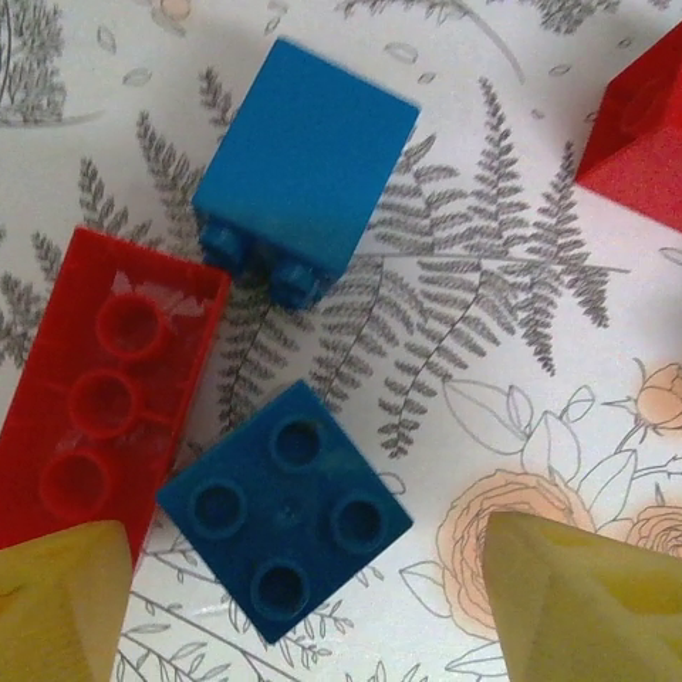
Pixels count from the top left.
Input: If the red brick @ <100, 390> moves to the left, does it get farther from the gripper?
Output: Yes.
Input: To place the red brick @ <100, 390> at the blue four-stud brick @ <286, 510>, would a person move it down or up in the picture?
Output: Down.
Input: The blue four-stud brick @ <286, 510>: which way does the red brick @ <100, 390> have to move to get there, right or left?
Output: Right.
